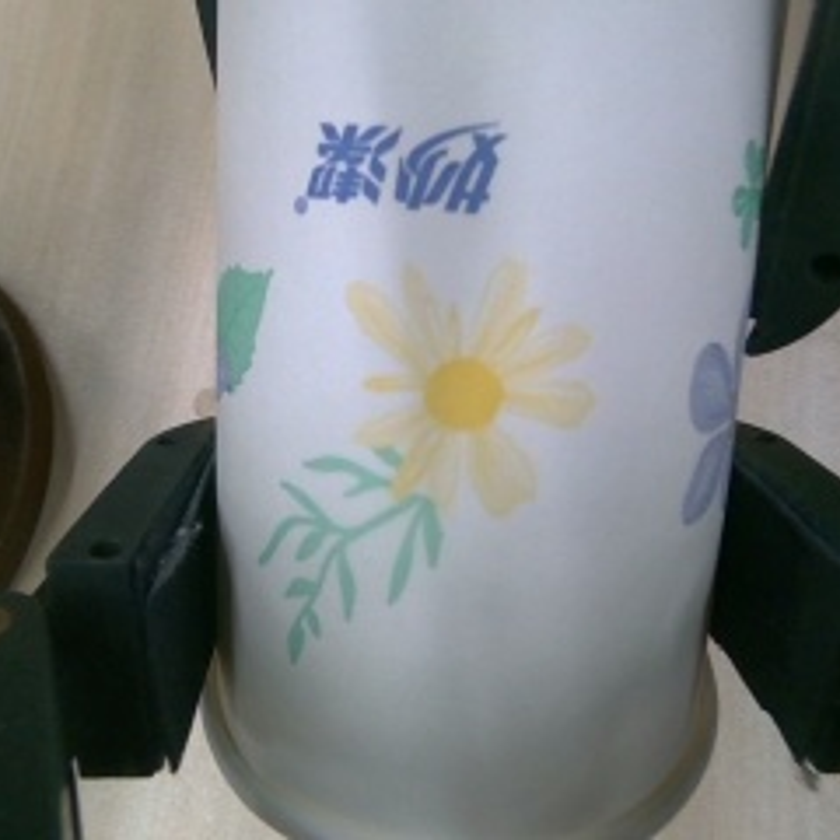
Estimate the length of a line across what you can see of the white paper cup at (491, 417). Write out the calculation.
Actual size ~ 4.3 cm
Endpoints: (220, 412), (731, 423)
Size in the image = sqrt((731 - 220)**2 + (423 - 412)**2) = 511 px
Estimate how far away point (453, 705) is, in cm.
5.9
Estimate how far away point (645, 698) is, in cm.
6.5
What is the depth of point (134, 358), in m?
0.164
